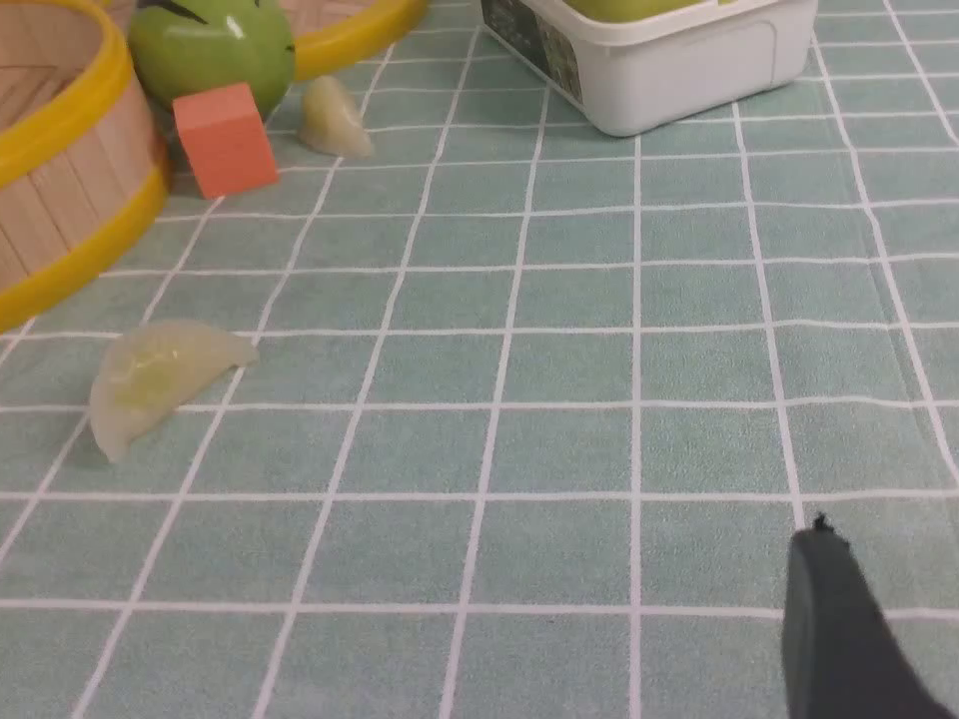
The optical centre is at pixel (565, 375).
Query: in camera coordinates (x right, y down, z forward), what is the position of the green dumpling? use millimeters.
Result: (-139, 0, 309)
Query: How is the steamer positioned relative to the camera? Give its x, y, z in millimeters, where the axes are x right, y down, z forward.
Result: (-206, -57, 355)
